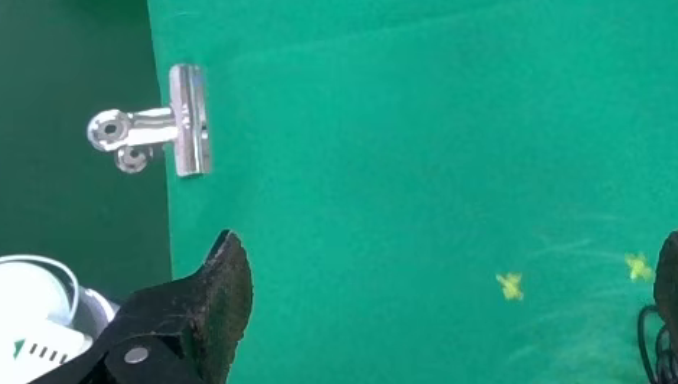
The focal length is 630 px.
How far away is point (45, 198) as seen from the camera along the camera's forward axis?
0.394m

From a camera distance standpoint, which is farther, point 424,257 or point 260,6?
point 260,6

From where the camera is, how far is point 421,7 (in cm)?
39.7

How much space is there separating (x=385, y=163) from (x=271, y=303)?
0.101 metres

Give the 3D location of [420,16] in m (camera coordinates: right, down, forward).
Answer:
(0.052, -0.110, 0.395)

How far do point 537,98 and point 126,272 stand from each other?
25.6 centimetres

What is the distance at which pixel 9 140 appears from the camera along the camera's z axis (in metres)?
0.415

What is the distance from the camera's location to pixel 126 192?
1.267 feet

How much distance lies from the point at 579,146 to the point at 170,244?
23.8cm

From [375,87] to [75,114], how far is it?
0.619 ft

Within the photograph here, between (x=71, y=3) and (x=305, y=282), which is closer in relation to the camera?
(x=305, y=282)

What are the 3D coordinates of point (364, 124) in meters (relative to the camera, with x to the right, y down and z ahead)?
(0.016, -0.039, 0.373)

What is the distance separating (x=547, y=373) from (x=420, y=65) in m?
0.193

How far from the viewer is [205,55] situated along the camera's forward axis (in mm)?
410

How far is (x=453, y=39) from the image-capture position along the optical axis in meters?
0.385

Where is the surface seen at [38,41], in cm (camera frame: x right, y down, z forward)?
(-19.7, -9.9, 44.1)

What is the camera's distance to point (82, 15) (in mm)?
443

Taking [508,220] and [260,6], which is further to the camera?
[260,6]

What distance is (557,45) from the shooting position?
37.2 centimetres

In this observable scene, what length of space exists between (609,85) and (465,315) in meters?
0.161

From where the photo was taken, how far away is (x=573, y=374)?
30.0 centimetres
